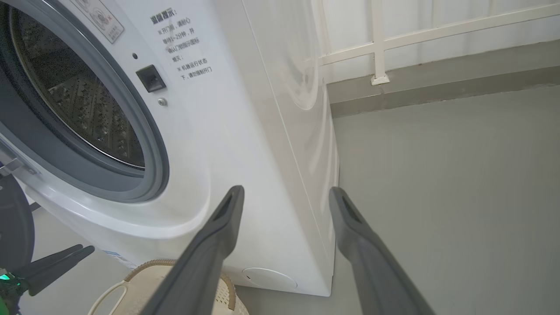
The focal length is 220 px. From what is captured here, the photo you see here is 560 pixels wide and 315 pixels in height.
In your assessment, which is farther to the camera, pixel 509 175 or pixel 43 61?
pixel 509 175

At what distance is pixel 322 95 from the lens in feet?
1.554

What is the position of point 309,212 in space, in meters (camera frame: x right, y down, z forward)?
(0.041, 0.073, 0.290)

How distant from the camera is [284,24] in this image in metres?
0.253

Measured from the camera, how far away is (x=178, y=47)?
0.150 m

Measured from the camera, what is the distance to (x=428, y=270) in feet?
1.268

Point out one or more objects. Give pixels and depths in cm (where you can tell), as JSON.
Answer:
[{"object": "washing machine door", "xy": [15, 223]}, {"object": "drum", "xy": [83, 100], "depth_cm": 42.3}]

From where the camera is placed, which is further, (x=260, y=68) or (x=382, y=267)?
(x=260, y=68)

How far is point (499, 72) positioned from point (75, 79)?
1210 millimetres

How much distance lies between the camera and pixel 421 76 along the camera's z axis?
848 millimetres

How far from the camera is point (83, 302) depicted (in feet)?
1.885

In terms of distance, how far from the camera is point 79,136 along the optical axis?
39.2 centimetres

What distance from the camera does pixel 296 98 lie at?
0.277 metres

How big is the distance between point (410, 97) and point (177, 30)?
90.7 cm

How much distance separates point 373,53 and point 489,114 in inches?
17.98

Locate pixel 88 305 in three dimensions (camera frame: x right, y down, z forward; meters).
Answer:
(-0.525, 0.405, 0.564)

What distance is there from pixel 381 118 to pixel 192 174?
784 mm

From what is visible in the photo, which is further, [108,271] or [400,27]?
[400,27]
